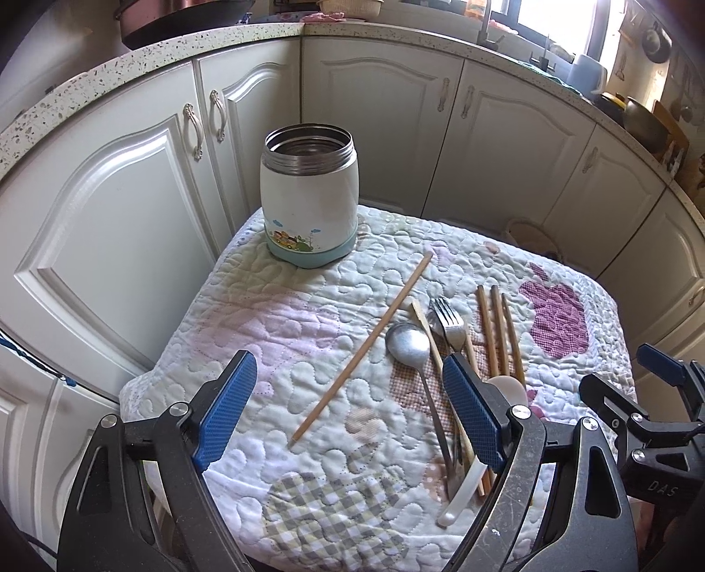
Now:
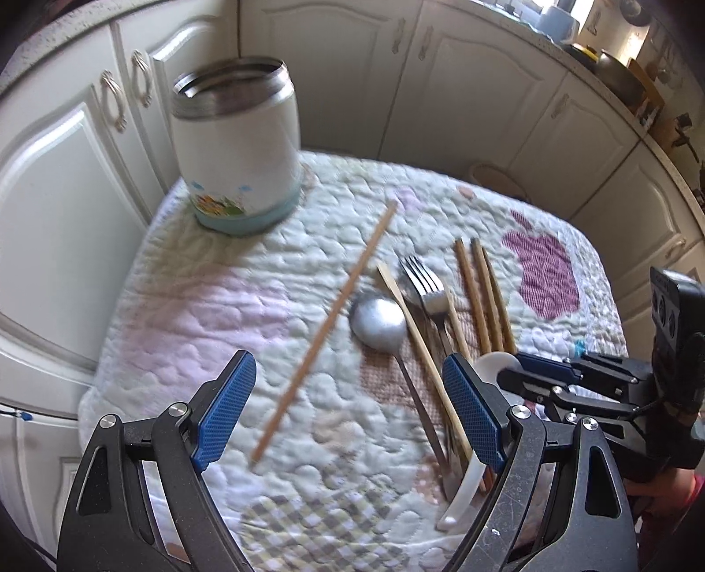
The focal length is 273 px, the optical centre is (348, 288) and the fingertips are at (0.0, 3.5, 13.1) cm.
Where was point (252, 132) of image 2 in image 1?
[325, 188]
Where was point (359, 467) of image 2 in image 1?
[379, 457]
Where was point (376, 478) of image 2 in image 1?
[391, 469]
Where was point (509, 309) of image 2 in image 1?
[520, 346]
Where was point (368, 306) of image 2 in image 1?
[402, 332]
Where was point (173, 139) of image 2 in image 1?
[257, 181]
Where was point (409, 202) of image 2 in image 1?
[442, 254]
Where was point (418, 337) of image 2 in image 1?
[438, 360]
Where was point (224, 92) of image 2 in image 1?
[306, 157]
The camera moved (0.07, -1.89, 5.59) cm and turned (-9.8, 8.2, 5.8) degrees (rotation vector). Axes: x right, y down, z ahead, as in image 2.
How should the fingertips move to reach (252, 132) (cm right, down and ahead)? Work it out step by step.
Same point in image 1: (325, 188)
Lens distortion: too large to triangulate
Depth ≈ 14.2 cm
Right of the camera ≈ -6.0 cm
Down from the camera ≈ -9.7 cm
From the fingertips = (right, down, depth) - fingertips = (-6.0, -9.7, 14.2) - (0.0, 3.5, 13.1) = (-6.0, -13.2, 1.1) cm
Would closing now pinch that exact spot? no
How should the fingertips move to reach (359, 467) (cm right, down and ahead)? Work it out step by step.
Same point in image 1: (379, 457)
Lens distortion: large, but it has little effect on this depth
Without the rotation = (379, 457) rotated by (9.8, -8.2, -5.8) degrees = (352, 395)
Disparity in y = 395 - 467 = -72 px
Pixels from centre = 395 - 288 = 107 px
Depth = (focal length * move down - pixels from centre * move ahead) / disparity = (273 * (-1.89) - 107 * 5.59) / (-72) = (-515.97 - 598.13) / (-72) = -1114.1 / (-72) = 15.5 cm
Right of the camera ≈ 0.7 cm
Down from the camera ≈ 12.2 cm
From the fingertips = (right, down, depth) - fingertips = (0.7, 12.2, 15.5) - (0.0, 3.5, 13.1) = (0.7, 8.7, 2.4) cm
Would closing now pinch that exact spot? no
